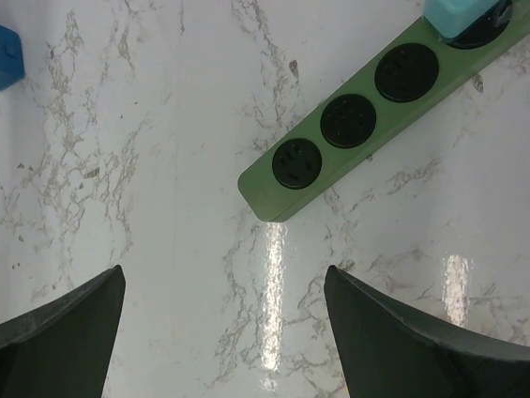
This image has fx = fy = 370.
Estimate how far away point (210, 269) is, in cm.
33.6
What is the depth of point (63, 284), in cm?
42.9
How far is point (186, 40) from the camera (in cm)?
34.1
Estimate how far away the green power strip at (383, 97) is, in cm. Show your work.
Real size: about 4.9 cm
Endpoints: (362, 70), (406, 127)
Size in the image = sqrt((406 - 362)^2 + (127 - 70)^2) = 72 px
Depth = focal length * real size / size in the image = 370 * 4.9 / 72 = 25.2 cm
